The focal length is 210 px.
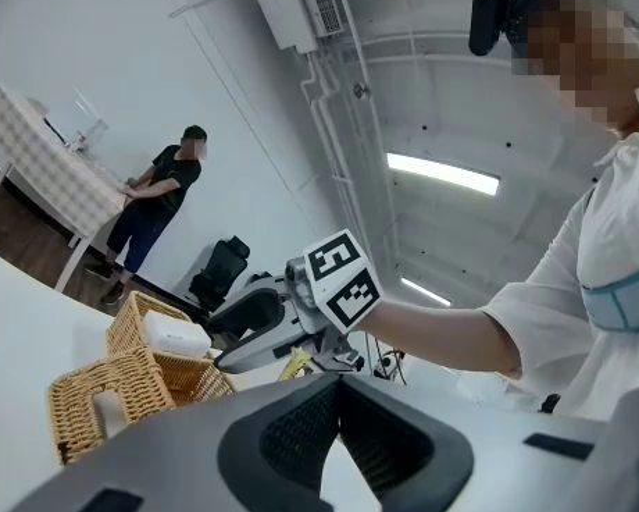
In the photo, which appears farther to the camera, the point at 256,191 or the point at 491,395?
the point at 491,395

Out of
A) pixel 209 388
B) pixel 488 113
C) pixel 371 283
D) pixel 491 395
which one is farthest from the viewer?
pixel 491 395

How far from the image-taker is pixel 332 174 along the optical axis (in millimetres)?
3044

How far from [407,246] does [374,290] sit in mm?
5221

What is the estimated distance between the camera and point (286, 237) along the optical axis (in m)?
3.33

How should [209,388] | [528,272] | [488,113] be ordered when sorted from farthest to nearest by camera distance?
[528,272], [488,113], [209,388]

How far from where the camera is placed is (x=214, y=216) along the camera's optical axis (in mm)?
2392

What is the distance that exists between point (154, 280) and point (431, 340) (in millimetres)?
2783

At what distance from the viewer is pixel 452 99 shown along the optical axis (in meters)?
1.84

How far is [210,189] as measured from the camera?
2.25 m

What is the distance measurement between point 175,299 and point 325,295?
111.98 inches

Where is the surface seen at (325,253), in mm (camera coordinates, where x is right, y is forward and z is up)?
(7, 227, 2)

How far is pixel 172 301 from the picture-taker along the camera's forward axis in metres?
2.30

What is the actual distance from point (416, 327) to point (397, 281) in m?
5.83

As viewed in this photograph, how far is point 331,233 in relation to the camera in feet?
13.37

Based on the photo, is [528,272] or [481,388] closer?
[528,272]

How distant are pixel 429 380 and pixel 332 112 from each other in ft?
17.90

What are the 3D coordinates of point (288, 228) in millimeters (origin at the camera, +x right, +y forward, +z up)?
(-489, 3289, 426)

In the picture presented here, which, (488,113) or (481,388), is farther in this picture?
(481,388)

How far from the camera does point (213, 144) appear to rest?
6.753ft

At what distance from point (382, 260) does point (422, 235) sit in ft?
4.68

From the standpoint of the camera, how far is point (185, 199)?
6.836ft

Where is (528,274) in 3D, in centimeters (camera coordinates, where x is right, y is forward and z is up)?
(376.6, 275.7, -25.7)
